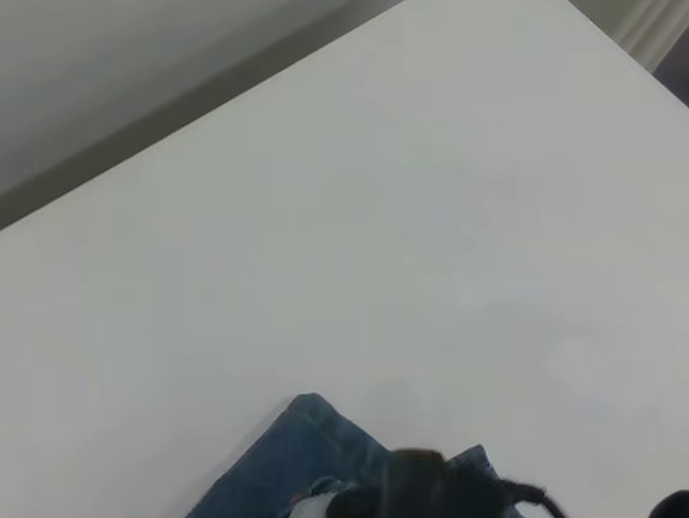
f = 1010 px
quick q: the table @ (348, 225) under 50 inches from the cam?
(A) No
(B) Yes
(B)
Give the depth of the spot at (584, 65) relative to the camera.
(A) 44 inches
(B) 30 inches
(B)
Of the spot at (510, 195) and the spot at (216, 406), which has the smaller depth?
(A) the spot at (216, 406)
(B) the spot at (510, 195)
(A)
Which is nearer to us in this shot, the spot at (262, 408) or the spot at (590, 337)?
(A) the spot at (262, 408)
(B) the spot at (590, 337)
(A)
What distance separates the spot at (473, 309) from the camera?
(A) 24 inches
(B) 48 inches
(A)
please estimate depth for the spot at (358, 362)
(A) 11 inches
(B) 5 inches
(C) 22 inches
(C)
